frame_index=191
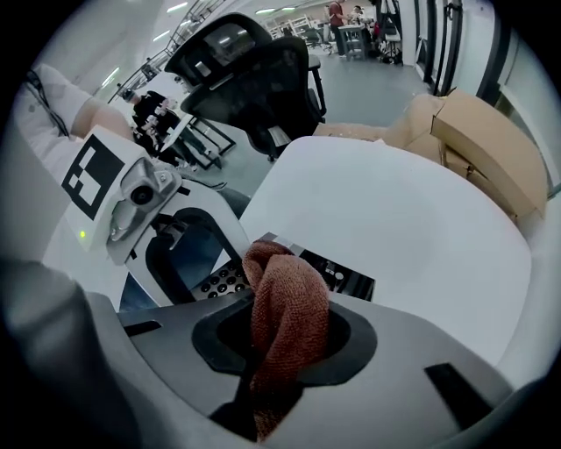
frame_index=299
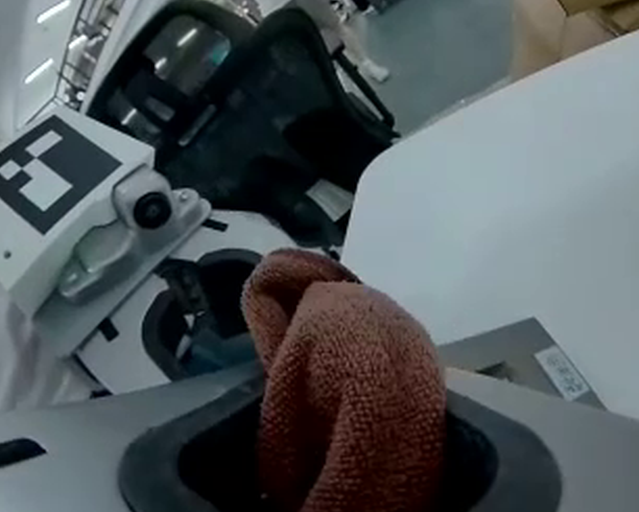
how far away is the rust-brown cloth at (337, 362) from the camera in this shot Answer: about 74 millimetres
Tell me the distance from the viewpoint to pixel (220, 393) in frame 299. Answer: about 78 millimetres
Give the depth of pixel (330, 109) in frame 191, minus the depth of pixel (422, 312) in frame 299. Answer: 994 millimetres
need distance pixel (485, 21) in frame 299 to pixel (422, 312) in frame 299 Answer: about 2073 millimetres
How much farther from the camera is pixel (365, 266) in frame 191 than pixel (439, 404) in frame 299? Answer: 85 millimetres
